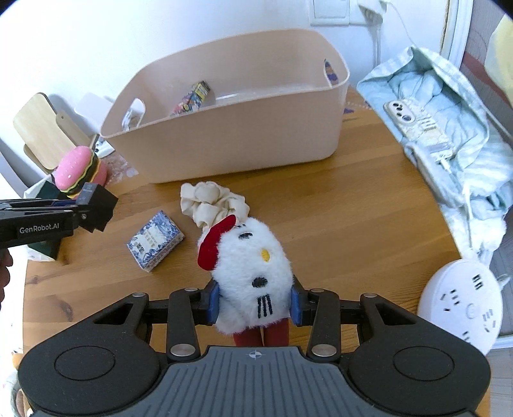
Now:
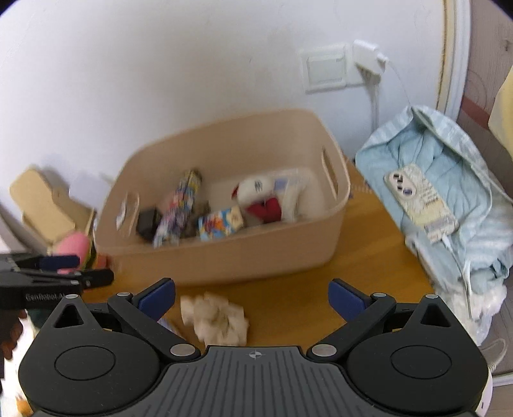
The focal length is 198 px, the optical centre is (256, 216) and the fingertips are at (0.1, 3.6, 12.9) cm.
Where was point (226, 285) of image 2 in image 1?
[227, 175]
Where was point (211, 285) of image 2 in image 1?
[211, 176]
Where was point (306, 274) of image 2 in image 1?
[306, 168]
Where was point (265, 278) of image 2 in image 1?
[264, 170]
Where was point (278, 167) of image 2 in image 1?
[283, 82]
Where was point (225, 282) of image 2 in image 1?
[226, 173]
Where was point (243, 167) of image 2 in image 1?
[249, 80]
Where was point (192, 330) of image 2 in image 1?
[190, 219]
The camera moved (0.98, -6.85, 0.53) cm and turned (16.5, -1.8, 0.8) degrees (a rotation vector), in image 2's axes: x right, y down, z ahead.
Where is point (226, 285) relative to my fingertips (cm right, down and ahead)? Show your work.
Same point in image 1: (227, 175)
Lens distortion: small
Without the rotation = (227, 175) rotated by (-16.5, 1.8, -0.8) degrees = (234, 233)
Disparity in y = 233 - 285 = -52 px
Pixels from centre = 233 - 216 = 17 px
Depth = (focal length * move down - pixels from centre * move ahead) / disparity = (198 * (-6.85) - 17 * 0.53) / (-52) = (-1356.3 - 9.01) / (-52) = -1365.31 / (-52) = 26.3 cm
Right of the camera ≈ -4.1 cm
Down from the camera ≈ 9.6 cm
From the fingertips = (right, down, depth) - fingertips = (-4.1, 9.6, 26.3) - (0.1, 3.6, 12.9) = (-4.2, 6.0, 13.4) cm
Would the fingertips close on that exact spot? no
